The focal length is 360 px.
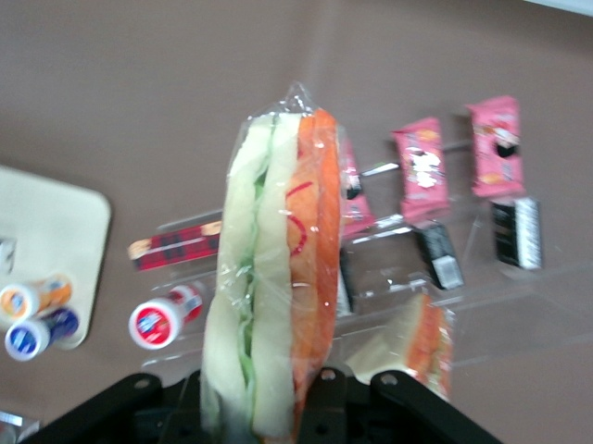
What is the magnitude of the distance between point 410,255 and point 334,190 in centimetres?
43.8

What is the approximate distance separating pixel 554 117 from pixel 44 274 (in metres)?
0.83

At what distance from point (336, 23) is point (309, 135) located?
1.571 feet

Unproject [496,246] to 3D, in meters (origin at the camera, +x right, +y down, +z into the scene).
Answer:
(0.231, 0.028, 0.419)

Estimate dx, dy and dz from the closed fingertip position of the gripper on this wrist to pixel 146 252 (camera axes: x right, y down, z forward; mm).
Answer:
(-188, -15, 302)

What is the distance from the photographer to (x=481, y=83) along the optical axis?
0.51m

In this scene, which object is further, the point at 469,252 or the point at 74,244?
the point at 74,244

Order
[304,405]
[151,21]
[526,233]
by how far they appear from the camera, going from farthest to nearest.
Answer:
[151,21], [526,233], [304,405]

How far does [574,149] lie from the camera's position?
497 mm

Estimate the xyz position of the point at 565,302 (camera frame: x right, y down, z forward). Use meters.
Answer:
(0.383, 0.117, 0.511)

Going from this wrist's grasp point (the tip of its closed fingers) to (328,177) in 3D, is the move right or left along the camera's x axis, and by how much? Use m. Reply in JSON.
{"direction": "right", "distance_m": 0.019}

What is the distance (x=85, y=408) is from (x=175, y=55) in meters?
0.57

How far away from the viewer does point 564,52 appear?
0.49 metres

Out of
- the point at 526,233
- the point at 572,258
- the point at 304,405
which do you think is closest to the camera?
the point at 304,405

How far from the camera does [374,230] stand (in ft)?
1.75

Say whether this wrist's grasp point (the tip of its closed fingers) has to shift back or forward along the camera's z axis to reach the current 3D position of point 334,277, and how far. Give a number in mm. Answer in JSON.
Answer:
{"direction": "back", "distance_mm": 36}

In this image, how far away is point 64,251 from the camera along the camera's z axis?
0.59 meters

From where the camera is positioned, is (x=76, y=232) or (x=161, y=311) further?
(x=76, y=232)

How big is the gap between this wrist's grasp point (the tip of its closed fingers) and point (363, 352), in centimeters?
24.1

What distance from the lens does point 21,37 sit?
0.58 m

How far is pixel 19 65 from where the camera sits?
1.908 ft

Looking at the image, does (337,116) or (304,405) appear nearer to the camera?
(304,405)

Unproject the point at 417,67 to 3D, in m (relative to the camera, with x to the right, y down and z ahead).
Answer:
(0.169, -0.224, 0.514)

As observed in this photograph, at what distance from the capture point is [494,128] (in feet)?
1.46

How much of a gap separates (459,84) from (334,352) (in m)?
0.44

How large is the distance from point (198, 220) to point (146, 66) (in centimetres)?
25.7

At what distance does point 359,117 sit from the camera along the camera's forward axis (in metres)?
0.53
